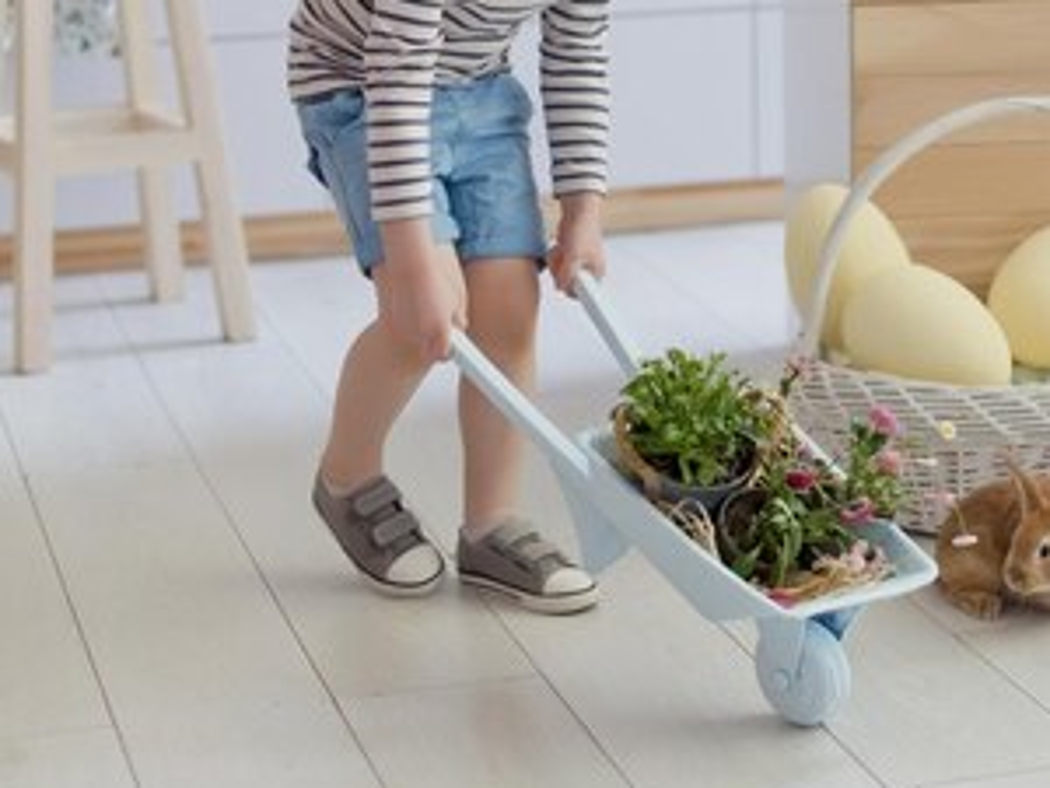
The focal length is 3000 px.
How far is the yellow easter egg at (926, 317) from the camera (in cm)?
260.9
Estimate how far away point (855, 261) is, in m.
2.766
